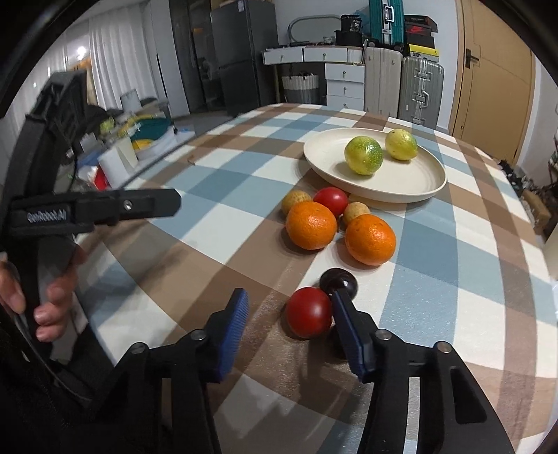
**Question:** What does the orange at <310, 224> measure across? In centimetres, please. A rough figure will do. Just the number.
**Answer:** 4

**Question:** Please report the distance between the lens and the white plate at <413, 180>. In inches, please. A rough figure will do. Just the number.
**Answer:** 10

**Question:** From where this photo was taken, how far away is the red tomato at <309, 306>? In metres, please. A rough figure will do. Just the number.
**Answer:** 0.12

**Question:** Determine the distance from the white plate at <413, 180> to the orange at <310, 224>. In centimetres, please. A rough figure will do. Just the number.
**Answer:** 19

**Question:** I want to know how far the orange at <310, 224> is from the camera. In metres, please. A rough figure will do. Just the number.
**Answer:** 0.16

